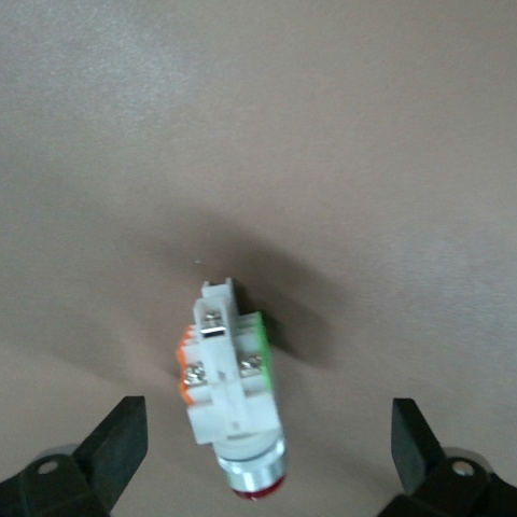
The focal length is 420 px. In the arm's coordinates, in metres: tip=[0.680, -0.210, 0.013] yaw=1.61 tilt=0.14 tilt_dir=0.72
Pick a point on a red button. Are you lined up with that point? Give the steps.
Red button: pixel (231, 397)
Where the gripper would land: (269, 421)
Error right in the image ≈ -0.013 m
Error up in the image ≈ 0.020 m
Image right, in the arm's axes = (cos(yaw), sin(yaw)) = (cos(1.61), sin(1.61)) = (-0.039, 0.999)
Image up, in the arm's axes = (-sin(yaw), cos(yaw)) = (-0.999, -0.039)
Move = error right × image right + error up × image up = -0.013 × (-0.039, 0.999) + 0.020 × (-0.999, -0.039) = (-0.019, -0.014) m
New position = tip + move = (0.680, -0.210) + (-0.019, -0.014) = (0.661, -0.224) m
Distance to move = √((-0.019)² + (-0.014)²) = 0.024 m
Lined up (within 0.02 m)? 0.024 ≥ 0.02, so no
